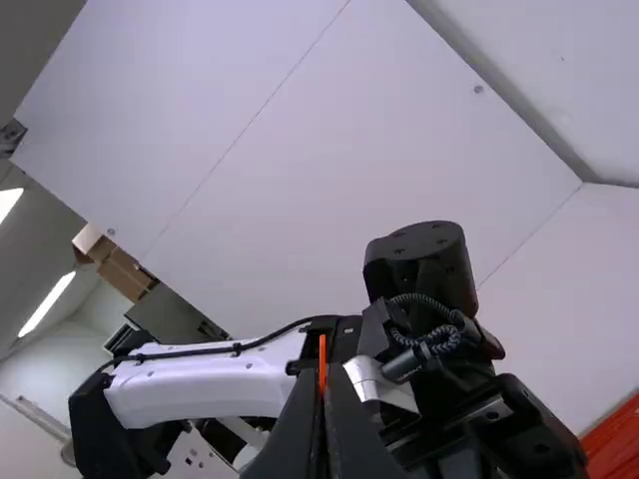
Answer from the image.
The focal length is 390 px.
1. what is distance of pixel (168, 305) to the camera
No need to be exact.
1.78 meters.
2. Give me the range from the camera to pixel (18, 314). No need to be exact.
3.88 meters.
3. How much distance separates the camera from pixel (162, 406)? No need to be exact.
0.33 meters.
